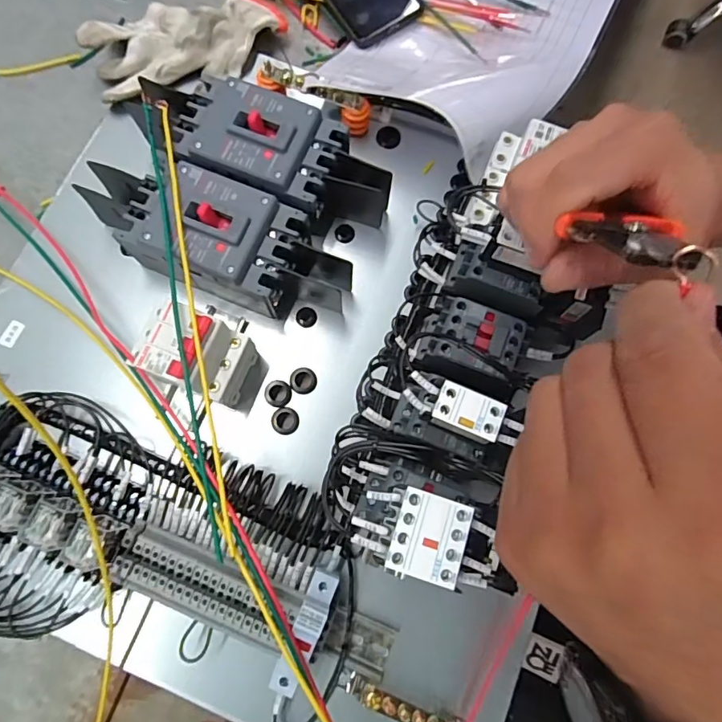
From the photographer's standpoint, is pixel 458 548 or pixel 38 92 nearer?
pixel 458 548

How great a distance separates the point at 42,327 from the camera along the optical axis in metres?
0.414

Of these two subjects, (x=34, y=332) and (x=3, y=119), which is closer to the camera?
(x=34, y=332)

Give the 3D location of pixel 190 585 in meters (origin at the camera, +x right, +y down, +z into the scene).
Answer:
(-0.115, 0.151, 0.329)

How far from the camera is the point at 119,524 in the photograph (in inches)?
13.55

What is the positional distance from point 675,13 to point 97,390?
1.571 m

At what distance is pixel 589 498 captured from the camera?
0.438 ft

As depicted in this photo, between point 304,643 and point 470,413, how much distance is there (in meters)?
0.180

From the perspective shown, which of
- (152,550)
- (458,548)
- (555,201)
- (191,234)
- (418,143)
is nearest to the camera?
(555,201)

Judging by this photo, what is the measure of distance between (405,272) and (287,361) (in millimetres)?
133

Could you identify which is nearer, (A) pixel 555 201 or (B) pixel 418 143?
(A) pixel 555 201

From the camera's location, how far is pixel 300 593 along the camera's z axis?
33.5cm

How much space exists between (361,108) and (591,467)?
0.397 metres

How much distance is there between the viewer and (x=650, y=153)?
21.9 cm

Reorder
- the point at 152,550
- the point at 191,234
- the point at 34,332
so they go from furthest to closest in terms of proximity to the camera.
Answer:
the point at 34,332
the point at 191,234
the point at 152,550

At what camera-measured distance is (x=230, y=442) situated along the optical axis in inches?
15.85

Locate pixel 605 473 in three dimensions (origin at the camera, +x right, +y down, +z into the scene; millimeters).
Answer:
(65, 30, 132)

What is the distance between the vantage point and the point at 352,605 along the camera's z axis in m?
0.360

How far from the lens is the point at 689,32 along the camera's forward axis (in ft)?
3.965

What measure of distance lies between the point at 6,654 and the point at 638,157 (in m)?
0.521

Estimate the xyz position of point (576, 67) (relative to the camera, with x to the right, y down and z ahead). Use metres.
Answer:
(0.203, -0.276, 0.472)

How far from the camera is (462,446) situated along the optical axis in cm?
32.1

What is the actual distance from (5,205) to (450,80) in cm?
42.0
